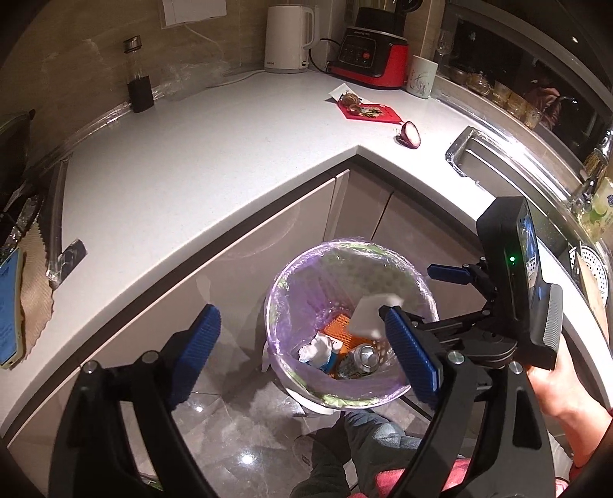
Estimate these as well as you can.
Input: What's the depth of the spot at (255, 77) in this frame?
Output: Roughly 564 millimetres.
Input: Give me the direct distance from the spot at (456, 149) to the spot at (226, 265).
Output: That's roughly 453 millimetres.
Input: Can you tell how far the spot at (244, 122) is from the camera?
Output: The depth is 346 millimetres.
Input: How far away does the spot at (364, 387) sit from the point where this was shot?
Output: Approximately 288 millimetres.
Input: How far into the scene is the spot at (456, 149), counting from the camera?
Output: It's 359 millimetres away.
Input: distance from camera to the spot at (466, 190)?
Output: Roughly 279 millimetres.
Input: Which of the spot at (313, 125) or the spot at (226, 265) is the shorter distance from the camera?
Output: The spot at (226, 265).
